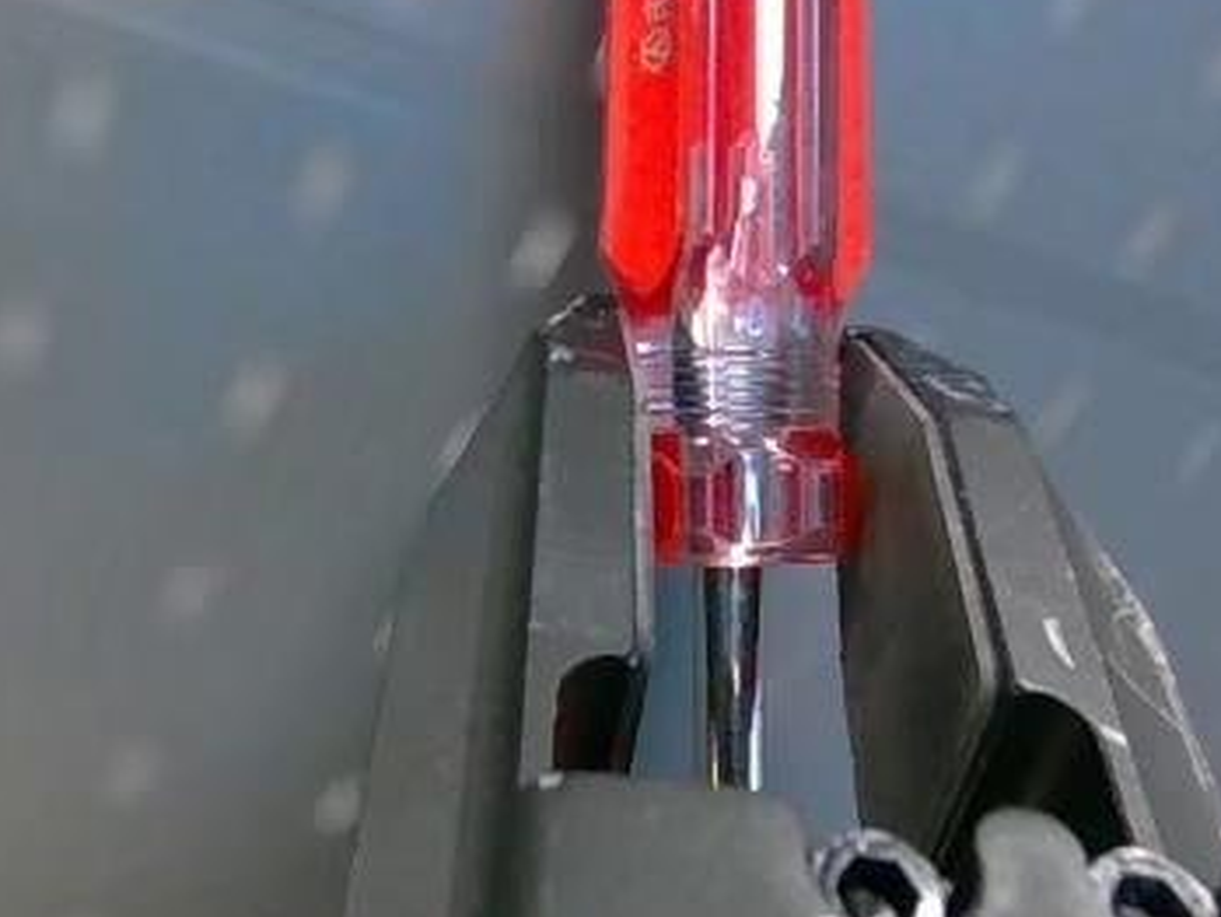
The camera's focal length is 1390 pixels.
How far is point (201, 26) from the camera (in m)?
0.142
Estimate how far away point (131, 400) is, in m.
0.150
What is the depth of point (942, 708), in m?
0.088
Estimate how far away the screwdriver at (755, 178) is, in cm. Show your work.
Actual span: about 2.3 cm
Endpoints: (603, 178), (865, 178)
Span in pixels = 865 - 603 = 262 px
Depth = focal length * actual span / span in pixels = 1390 * 2.3 / 262 = 12.2 cm
